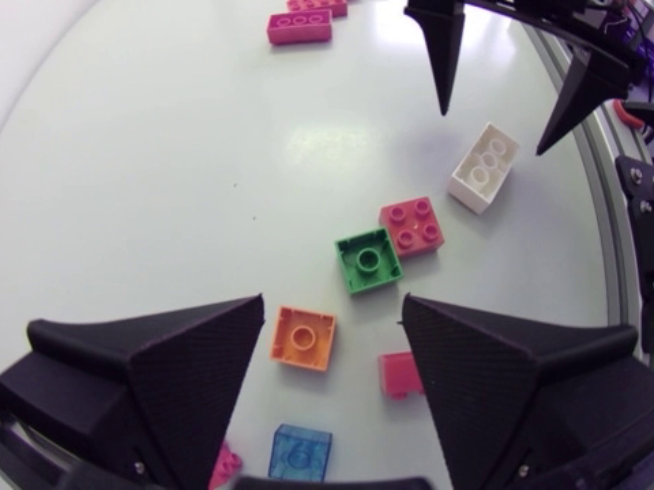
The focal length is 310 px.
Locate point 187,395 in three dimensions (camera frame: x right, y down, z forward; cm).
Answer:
(-3.5, 3.9, 6.6)

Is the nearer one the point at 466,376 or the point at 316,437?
the point at 466,376

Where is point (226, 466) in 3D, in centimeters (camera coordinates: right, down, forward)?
(-5.9, 13.3, 14.3)

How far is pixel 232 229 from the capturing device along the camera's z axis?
205 mm

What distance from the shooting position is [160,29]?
0.989 feet

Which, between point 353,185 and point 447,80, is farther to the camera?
point 353,185

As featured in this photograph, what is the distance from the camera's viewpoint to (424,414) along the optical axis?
0.536 feet

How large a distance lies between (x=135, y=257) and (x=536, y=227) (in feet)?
0.988

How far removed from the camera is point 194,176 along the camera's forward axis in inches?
8.67

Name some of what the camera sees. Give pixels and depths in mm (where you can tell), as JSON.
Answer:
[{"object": "red four-stud brick", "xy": [412, 226], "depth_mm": 178}, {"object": "green brick", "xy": [368, 259], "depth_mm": 176}, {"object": "clear blue brick", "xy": [300, 449]}, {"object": "long pink brick", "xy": [300, 26], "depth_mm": 238}, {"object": "orange brick", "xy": [301, 338], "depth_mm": 165}]

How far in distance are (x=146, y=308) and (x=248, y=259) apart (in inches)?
3.41

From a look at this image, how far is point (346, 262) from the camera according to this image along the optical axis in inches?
7.06

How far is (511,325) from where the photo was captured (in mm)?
70

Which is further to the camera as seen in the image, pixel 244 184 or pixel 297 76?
pixel 297 76

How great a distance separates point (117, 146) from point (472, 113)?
32.7cm

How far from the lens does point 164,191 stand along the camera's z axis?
0.219 m

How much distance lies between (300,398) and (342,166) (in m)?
0.157

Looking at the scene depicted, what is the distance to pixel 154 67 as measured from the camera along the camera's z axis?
0.272 m
